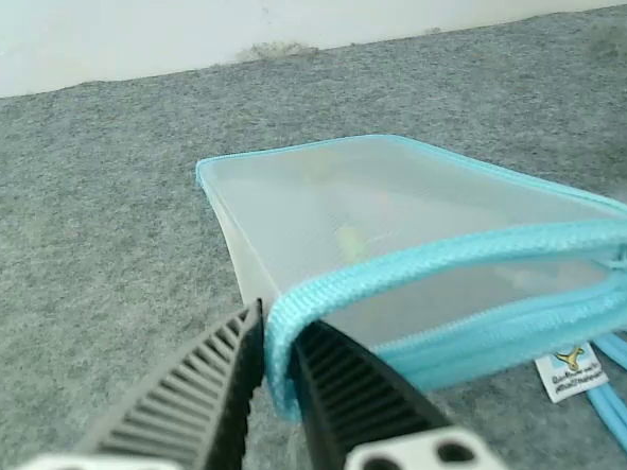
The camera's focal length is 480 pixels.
[request] what is distance of the surface at (605,92) to the camera
[A] 0.101 m [B] 0.353 m [C] 0.189 m
[reply] B
[request] Judge whether the surface at (70,334) lies more than 0.4 m away from the camera.
[A] No [B] Yes
[reply] A
[request] What's the distance from my viewpoint to the surface at (414,90)?
[A] 0.367 m [B] 0.633 m [C] 0.213 m [D] 1.091 m
[reply] A
[request] distance camera the surface at (253,134)
[A] 0.584 m [B] 1.010 m [C] 0.338 m
[reply] C
[request] Could you work out the distance between the surface at (240,141) and the surface at (482,29)?
[A] 0.178 m [B] 0.257 m
[reply] B
